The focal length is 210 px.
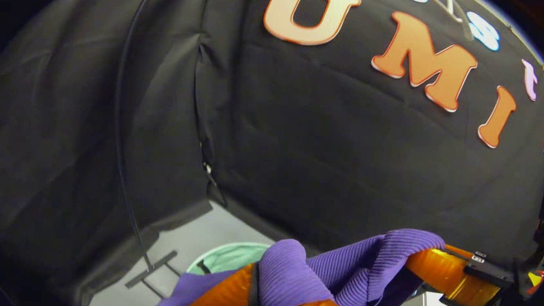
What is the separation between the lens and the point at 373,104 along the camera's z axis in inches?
22.90

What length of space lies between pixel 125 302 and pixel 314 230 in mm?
846

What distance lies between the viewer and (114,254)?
49.9 cm

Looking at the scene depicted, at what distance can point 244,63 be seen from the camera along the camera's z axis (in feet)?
2.389

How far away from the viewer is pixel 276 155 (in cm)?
80.1

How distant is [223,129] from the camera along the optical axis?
87.7 cm

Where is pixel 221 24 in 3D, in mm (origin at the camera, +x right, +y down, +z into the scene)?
(-202, -626, 690)

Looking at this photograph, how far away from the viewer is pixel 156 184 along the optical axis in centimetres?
71.6

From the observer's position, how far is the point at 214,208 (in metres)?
0.887

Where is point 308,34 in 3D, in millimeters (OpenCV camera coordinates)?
(123, -461, 585)

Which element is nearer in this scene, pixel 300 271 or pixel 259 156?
pixel 300 271

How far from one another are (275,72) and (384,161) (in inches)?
20.17

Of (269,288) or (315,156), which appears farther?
(315,156)

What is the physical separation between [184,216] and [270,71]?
748 mm

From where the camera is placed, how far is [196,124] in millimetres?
866

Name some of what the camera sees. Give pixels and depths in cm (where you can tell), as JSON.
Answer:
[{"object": "thin dark stand pole", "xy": [120, 134], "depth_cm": 31.8}, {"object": "purple ribbed garment", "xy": [364, 265], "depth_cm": 14.0}, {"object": "pale green laundry hamper", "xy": [232, 256]}]

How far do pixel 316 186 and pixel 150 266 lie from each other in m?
0.710

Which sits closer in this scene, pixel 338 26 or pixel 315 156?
pixel 338 26
